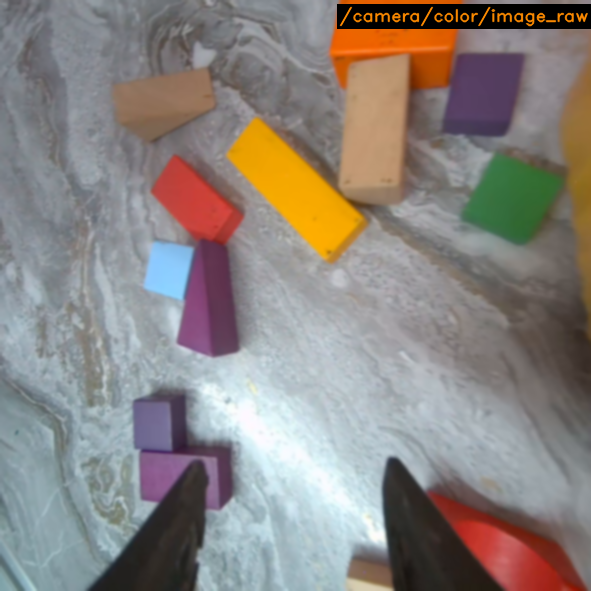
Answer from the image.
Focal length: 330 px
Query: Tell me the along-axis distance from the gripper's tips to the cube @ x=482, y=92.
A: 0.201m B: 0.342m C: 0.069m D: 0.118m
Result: D
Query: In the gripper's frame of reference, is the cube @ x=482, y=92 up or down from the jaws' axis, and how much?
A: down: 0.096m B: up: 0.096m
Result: B
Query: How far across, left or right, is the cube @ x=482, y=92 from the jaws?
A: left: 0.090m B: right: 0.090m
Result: B
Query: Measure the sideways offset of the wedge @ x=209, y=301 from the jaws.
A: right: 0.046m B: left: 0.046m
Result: B
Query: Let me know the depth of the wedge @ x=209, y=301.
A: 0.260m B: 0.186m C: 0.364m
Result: B
